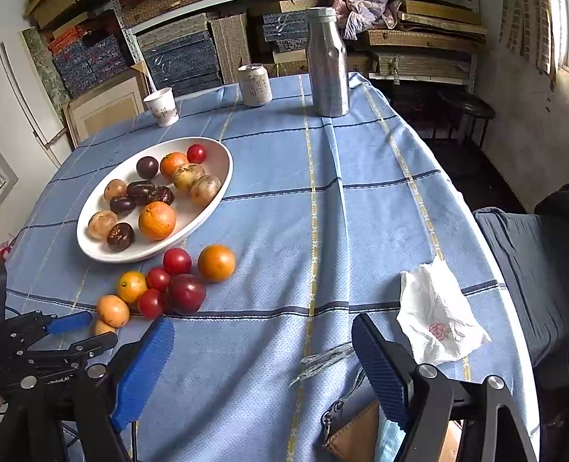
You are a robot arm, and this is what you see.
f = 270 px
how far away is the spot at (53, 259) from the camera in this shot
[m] The z-distance from the camera to the spot at (53, 259) is 0.327 m.
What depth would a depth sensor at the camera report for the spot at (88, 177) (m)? The depth of the spot at (88, 177) is 0.478 m.
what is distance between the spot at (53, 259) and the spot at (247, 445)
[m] A straight line from the spot at (53, 259) to the spot at (247, 445) would be 0.427 m long.
